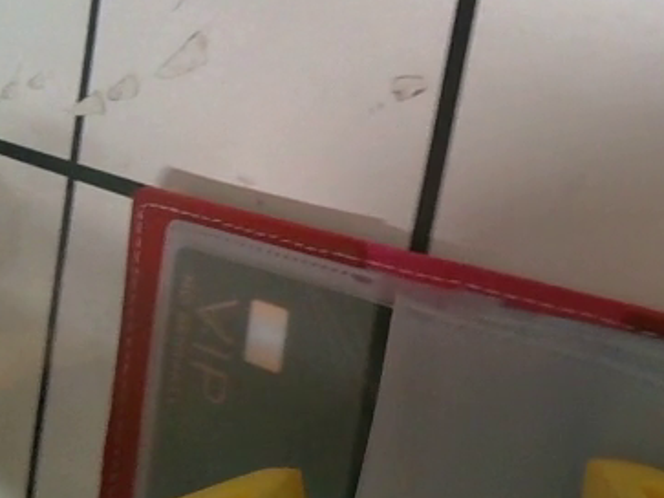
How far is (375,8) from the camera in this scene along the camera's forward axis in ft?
0.396

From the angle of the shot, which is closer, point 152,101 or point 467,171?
point 467,171

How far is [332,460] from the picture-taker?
126mm

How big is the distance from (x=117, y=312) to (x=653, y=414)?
119mm

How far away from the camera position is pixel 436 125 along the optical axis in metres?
0.113

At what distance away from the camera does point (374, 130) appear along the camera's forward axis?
0.121 meters

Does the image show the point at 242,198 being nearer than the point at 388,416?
No

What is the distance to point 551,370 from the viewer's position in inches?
3.90

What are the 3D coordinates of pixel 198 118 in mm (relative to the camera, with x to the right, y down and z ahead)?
(-27, -26, 150)

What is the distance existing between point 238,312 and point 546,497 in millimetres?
68

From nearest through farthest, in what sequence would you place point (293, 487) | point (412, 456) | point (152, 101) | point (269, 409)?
point (293, 487)
point (412, 456)
point (269, 409)
point (152, 101)

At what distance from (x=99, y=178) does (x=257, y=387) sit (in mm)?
66

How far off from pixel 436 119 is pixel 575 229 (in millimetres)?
29

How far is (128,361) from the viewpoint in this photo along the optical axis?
16.5cm

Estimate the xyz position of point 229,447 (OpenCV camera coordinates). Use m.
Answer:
(-0.019, 0.038, 0.144)

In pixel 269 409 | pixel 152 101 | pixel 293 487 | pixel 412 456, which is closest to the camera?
pixel 293 487

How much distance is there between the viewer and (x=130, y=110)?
0.539 ft

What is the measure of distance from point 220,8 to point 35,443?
0.387 feet

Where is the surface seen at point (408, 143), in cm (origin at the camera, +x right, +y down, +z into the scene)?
(1.3, -1.7, 11.7)

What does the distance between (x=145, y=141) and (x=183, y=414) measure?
58 millimetres

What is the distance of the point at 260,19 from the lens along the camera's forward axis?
138 millimetres

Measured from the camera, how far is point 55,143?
184 mm
